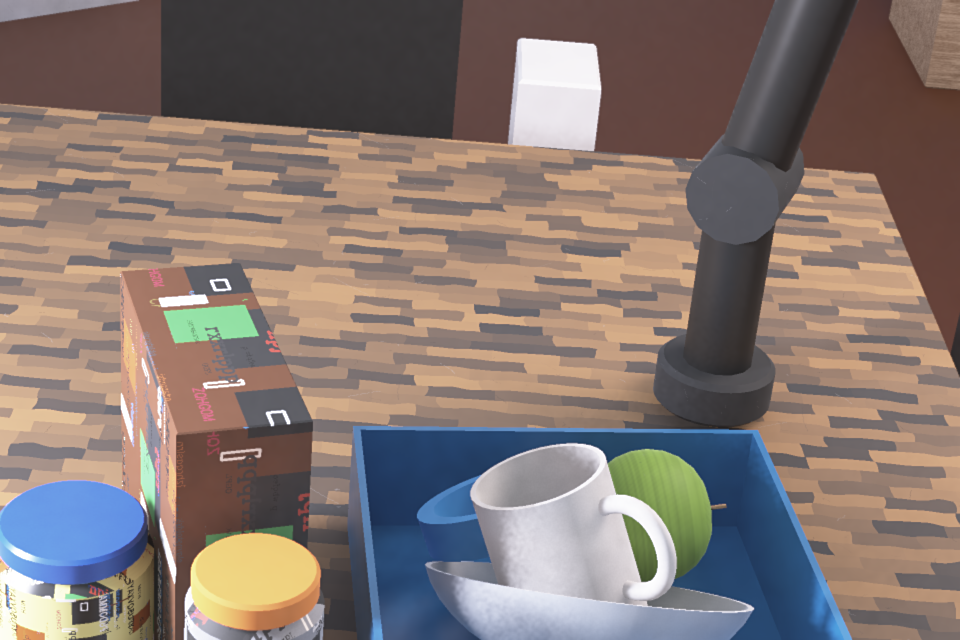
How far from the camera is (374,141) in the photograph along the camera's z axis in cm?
177.1

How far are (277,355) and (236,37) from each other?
6.629ft

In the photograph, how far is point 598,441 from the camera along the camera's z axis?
1.206m

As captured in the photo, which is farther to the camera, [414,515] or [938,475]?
[938,475]

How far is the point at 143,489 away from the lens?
1.046 m

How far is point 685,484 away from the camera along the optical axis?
3.684 ft

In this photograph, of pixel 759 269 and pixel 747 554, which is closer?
pixel 747 554

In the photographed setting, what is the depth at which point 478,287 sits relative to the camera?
1528mm

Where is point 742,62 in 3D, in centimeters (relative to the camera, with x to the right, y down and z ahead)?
(57.1, -56.0, 413.5)

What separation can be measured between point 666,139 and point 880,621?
2.599 meters

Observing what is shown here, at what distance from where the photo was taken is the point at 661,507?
3.647 feet

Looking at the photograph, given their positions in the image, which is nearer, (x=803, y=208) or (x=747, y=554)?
(x=747, y=554)

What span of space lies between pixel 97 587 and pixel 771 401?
60.7cm

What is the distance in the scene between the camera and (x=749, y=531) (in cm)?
122.0

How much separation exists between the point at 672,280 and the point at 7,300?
1.746ft

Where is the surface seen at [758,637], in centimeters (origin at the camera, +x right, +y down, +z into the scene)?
(16.8, 19.1, 114.7)

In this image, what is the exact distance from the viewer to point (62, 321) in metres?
1.424
